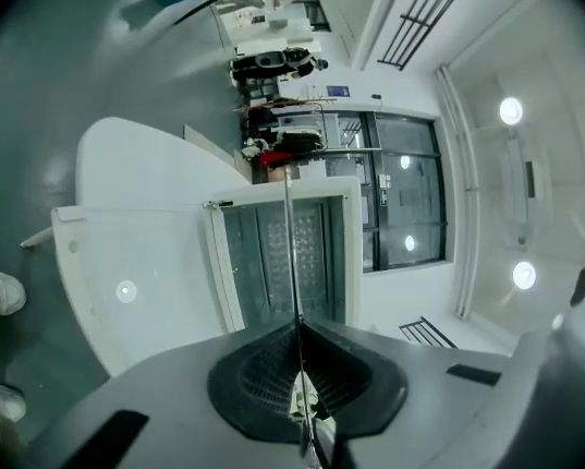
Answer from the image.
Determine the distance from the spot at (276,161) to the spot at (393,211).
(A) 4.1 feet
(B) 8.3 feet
(B)

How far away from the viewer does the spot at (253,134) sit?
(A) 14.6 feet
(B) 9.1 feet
(B)

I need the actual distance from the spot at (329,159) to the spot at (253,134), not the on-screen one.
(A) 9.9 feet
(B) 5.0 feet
(B)

